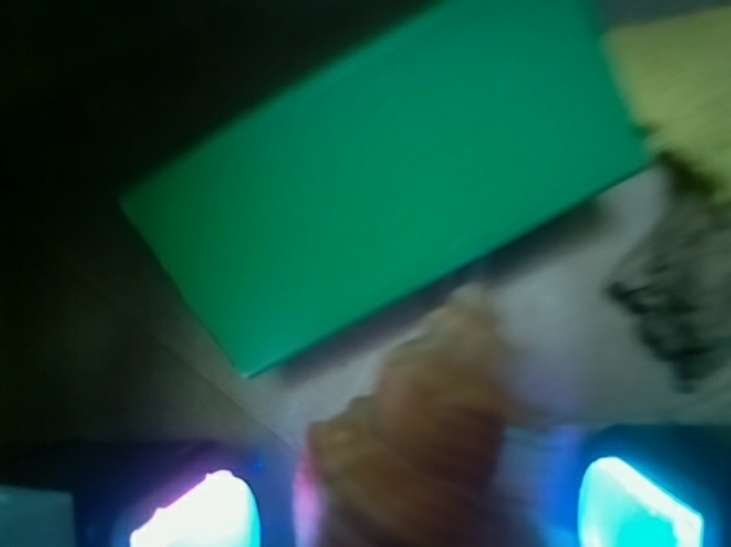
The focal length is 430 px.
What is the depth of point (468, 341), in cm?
6.8
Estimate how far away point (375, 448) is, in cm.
6.8
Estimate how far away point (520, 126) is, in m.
0.05
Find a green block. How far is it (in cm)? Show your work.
Location: (473, 123)
Edges: (176, 281), (602, 53)
Apparent size = sqrt((602 - 176)^2 + (281 - 53)^2) = 483 px
Real size ≈ 5.9 cm
Distance from the camera = focal length * real size / apparent size = 430 * 5.9 / 483 = 5.3 cm
